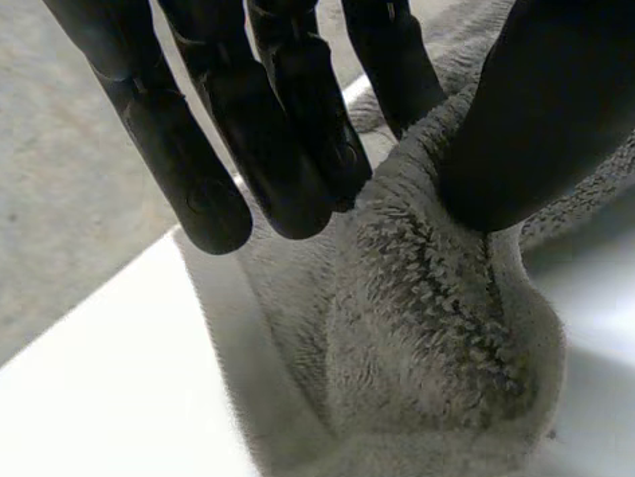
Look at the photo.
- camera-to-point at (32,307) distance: 21 inches.
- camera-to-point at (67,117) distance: 21 inches.
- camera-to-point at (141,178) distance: 22 inches.
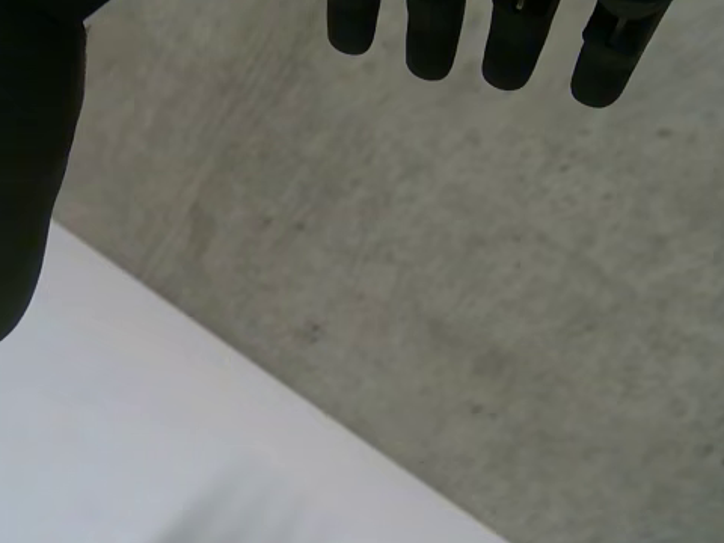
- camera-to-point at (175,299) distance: 28 inches.
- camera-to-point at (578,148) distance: 24 inches.
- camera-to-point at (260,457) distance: 20 inches.
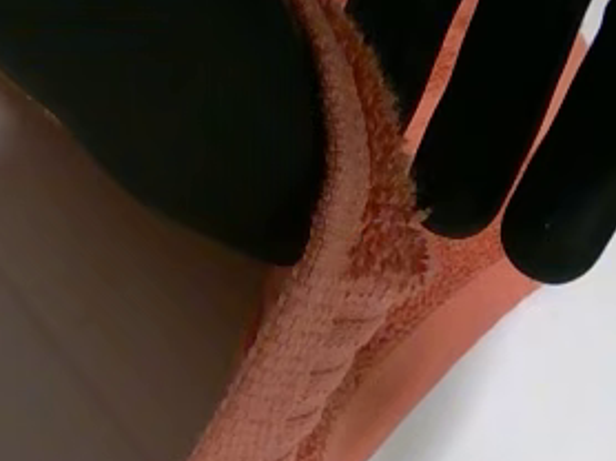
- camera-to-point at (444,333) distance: 9 inches.
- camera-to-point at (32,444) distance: 6 inches.
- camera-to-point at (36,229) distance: 7 inches.
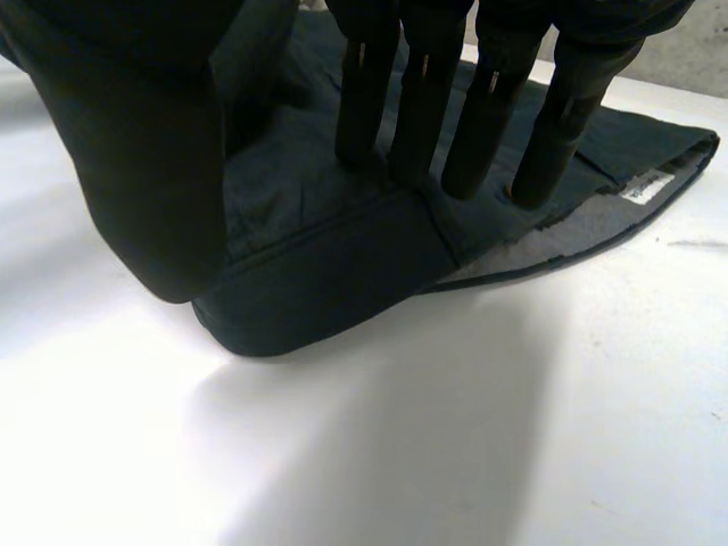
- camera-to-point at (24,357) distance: 7 inches.
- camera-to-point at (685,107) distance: 21 inches.
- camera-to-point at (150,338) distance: 7 inches.
